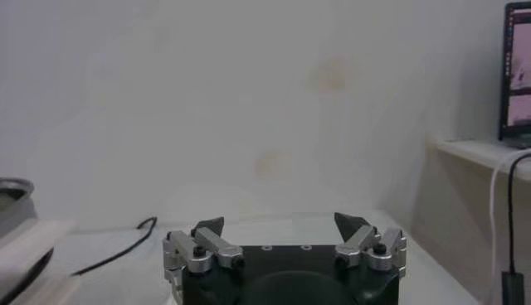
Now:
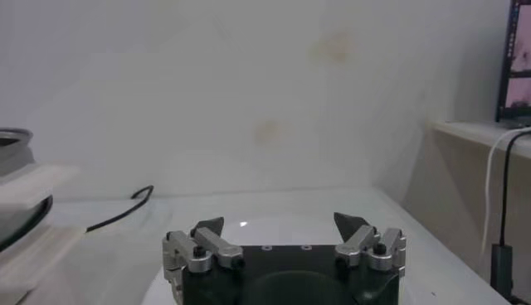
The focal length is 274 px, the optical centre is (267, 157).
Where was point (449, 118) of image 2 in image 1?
[451, 137]
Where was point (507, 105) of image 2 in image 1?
[509, 124]
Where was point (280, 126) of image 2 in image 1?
[280, 153]
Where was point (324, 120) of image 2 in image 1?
[324, 145]
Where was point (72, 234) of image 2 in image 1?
[71, 285]
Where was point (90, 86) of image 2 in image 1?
[96, 123]
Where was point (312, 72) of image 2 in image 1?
[309, 99]
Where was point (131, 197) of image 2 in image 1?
[137, 227]
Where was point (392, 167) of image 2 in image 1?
[396, 189]
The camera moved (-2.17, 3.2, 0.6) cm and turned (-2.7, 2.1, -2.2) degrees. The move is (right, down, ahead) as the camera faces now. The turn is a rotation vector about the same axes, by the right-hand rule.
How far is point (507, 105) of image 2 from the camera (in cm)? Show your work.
In image 1: (509, 124)
Lens distortion: small
With the camera's turn undone = (509, 124) rotated by (2.7, -2.1, 2.2) degrees = (494, 121)
Disparity in y = 121 - 105 = 16 px
Pixels from centre = 121 - 157 = -36 px
Depth = (focal length * move down - pixels from centre * move ahead) / disparity = (274 * 3.2 - (-36) * 0.6) / 16 = (876.8 - (-21.6)) / 16 = 898.4 / 16 = 56.1 cm
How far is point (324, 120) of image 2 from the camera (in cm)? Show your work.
In image 1: (324, 145)
Lens distortion: small
With the camera's turn undone = (324, 145) rotated by (2.7, -2.1, 2.2) degrees = (314, 134)
Disparity in y = 134 - 120 = 14 px
Pixels from centre = 134 - 157 = -23 px
Depth = (focal length * move down - pixels from centre * move ahead) / disparity = (274 * 3.2 - (-23) * 0.6) / 14 = (876.8 - (-13.8)) / 14 = 890.6 / 14 = 63.6 cm
